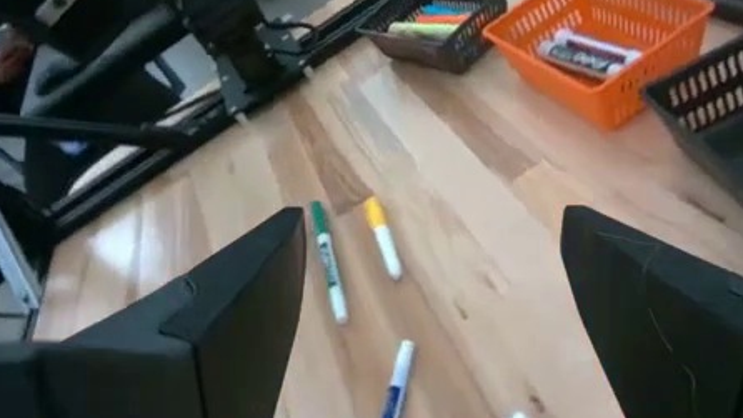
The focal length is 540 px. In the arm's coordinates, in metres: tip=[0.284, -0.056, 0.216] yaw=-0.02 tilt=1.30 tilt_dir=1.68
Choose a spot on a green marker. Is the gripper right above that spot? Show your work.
Green marker: pixel (327, 263)
Spot straight below the gripper: below the image
Error right in the image ≈ -0.165 m
Error up in the image ≈ 0.207 m
Image right, in the arm's axes = (cos(yaw), sin(yaw)) = (cos(-0.02), sin(-0.02)) = (1.000, -0.020)
Image up, in the arm's axes = (-sin(yaw), cos(yaw)) = (0.020, 1.000)
Move = error right × image right + error up × image up = -0.165 × (1.000, -0.020) + 0.207 × (0.020, 1.000) = (-0.161, 0.210) m
Target = tip + move = (0.284, -0.056) + (-0.161, 0.210) = (0.123, 0.154) m
Length of the move = √((-0.161)² + 0.210²) = 0.265 m
Lined up (within 0.02 m)? 0.265 ≥ 0.02, so no
